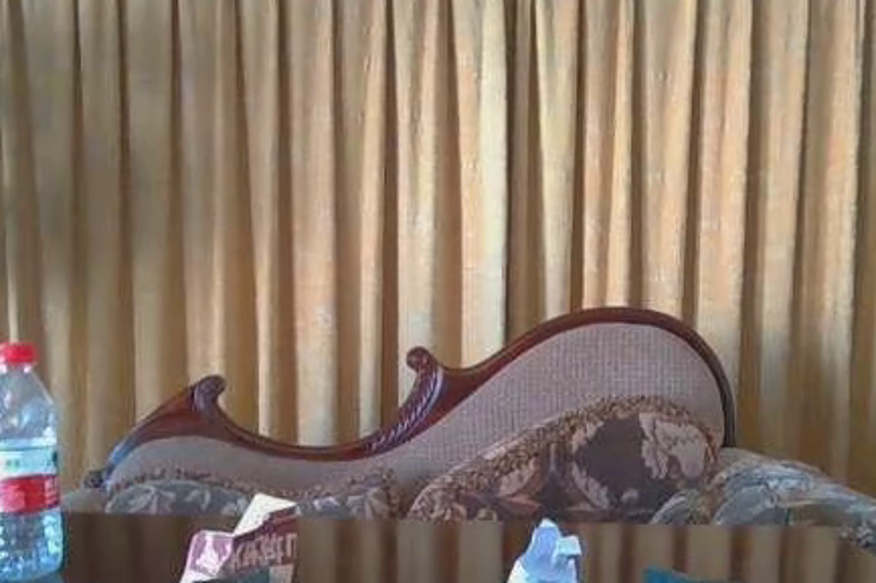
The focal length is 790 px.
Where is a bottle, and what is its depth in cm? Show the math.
Pixel: (17, 413)
Edges: (11, 342), (24, 579)
Size in the image = √((24 − 11)² + (579 − 342)²) = 237 px
Physical size ≈ 20.6 cm
Depth = focal length × physical size / size in the image = 790 × 20.6 / 237 = 68.7 cm
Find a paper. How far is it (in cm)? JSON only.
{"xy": [543, 575], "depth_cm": 62.4}
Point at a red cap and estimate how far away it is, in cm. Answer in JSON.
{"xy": [13, 355], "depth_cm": 68.0}
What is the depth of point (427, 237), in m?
2.55
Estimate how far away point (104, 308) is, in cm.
265.3
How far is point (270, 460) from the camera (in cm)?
206.3
